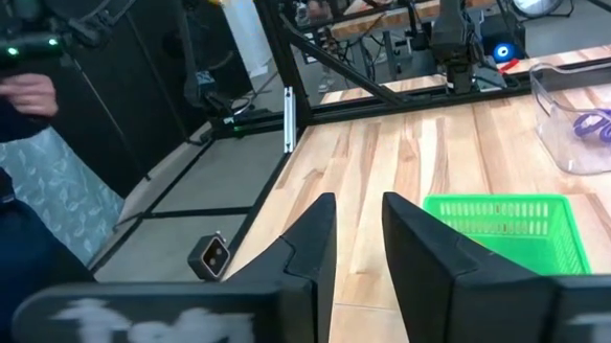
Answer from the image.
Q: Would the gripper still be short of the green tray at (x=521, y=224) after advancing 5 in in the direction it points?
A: yes
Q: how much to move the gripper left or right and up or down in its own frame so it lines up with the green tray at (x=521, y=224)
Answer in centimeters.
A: It's 20.9 cm right and 16.2 cm down in the gripper's frame.
